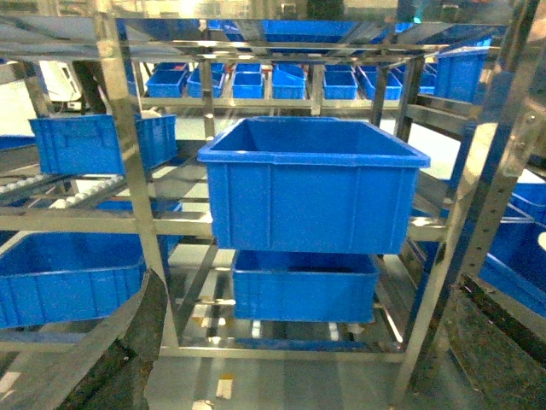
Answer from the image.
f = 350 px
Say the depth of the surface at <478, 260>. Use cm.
82.2 centimetres
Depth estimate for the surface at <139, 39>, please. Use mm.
755 millimetres
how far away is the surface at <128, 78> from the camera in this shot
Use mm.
604 millimetres
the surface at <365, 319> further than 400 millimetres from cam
Yes
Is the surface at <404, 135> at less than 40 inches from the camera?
No
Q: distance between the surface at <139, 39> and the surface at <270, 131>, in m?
0.379 metres
